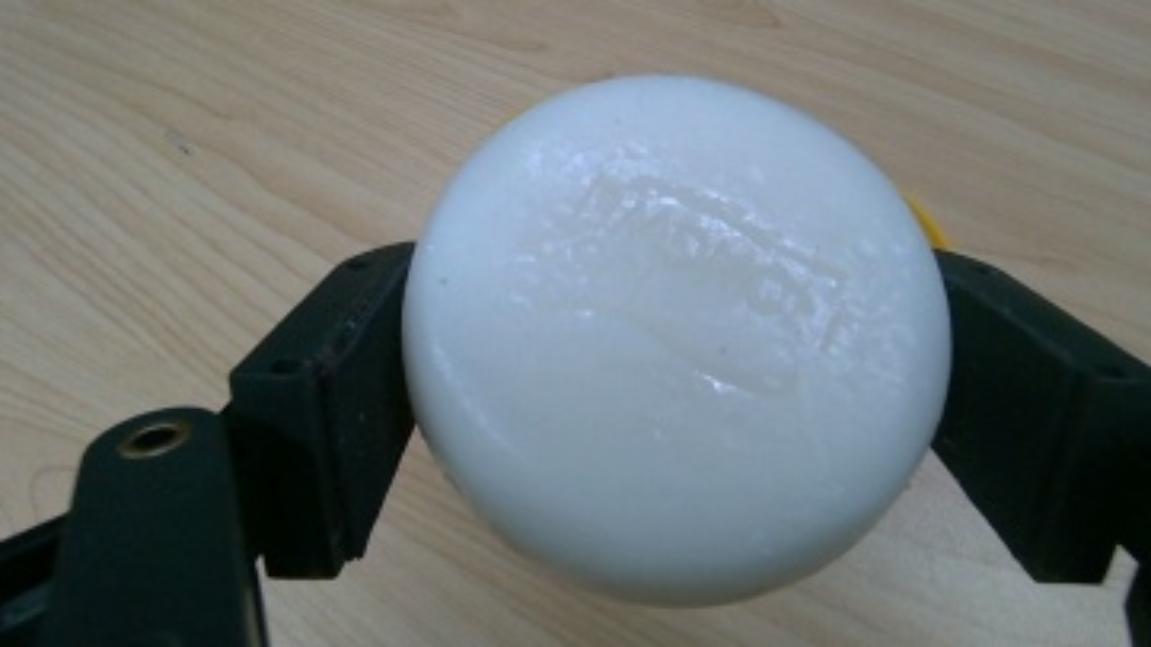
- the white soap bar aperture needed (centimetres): 6.1
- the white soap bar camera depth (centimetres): 7.5
